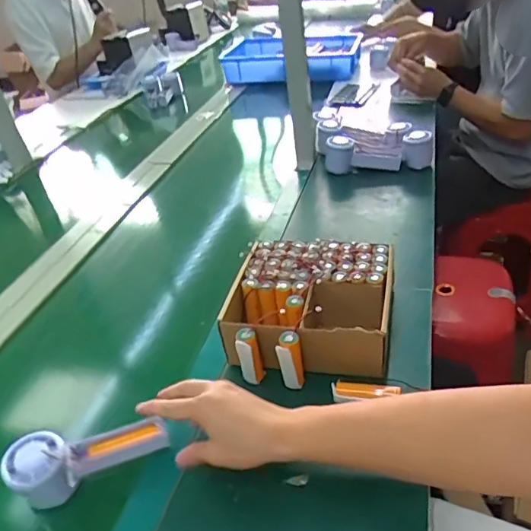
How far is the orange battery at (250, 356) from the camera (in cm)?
56.2
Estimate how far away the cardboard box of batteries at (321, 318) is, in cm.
61.9
